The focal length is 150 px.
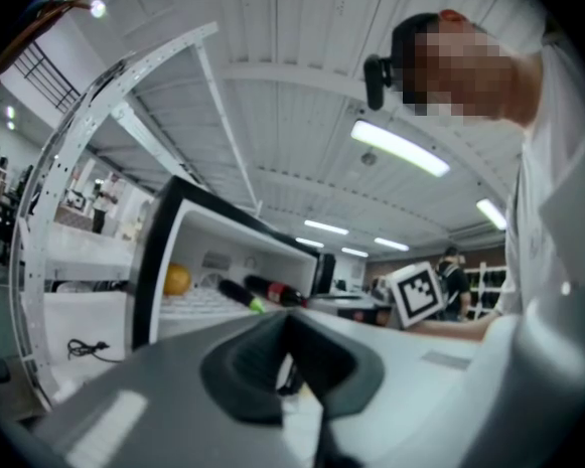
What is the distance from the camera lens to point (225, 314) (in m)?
0.240

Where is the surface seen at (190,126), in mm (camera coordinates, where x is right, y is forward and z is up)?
(-631, 721, 682)

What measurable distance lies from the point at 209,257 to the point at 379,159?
2374mm

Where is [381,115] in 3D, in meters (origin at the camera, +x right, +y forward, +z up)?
(0.960, 1.260, 1.272)

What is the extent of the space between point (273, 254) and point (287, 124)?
6.228 ft

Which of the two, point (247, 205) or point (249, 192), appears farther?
point (247, 205)

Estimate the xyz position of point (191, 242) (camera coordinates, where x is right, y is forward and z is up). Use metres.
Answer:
(-0.252, 0.337, -0.020)

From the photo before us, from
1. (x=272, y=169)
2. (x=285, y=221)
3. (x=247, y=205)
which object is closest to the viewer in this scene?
(x=247, y=205)

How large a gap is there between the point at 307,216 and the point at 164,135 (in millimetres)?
4026

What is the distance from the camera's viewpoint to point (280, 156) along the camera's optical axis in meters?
2.365

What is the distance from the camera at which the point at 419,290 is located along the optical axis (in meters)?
0.158

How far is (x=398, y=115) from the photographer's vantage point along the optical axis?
1.040m

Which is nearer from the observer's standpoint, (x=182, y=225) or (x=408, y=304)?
(x=408, y=304)

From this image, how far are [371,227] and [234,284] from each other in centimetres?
454.6

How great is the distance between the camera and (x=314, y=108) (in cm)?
140.7

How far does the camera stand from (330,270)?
439 millimetres

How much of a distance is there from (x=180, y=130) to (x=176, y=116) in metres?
0.133

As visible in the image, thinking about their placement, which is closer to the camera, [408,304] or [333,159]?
[408,304]

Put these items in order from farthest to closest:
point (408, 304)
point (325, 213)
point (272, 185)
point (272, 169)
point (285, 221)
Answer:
point (285, 221), point (325, 213), point (272, 185), point (272, 169), point (408, 304)

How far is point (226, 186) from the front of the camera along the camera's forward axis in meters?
1.537

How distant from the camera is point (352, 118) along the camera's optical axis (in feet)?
4.632

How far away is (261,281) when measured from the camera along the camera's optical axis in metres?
0.449

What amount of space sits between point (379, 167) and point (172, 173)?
2.492m
